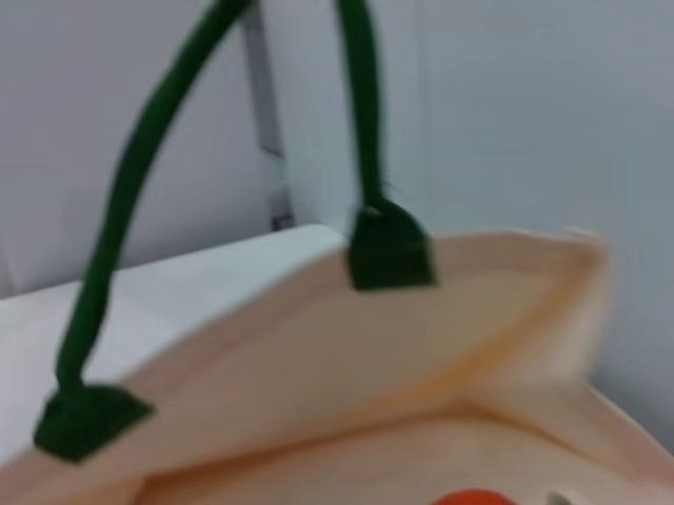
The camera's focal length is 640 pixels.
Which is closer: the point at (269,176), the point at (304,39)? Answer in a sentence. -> The closer one is the point at (304,39).
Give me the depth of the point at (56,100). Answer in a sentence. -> I'd estimate 722 mm.
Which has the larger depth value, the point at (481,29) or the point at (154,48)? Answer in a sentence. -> The farther one is the point at (154,48).
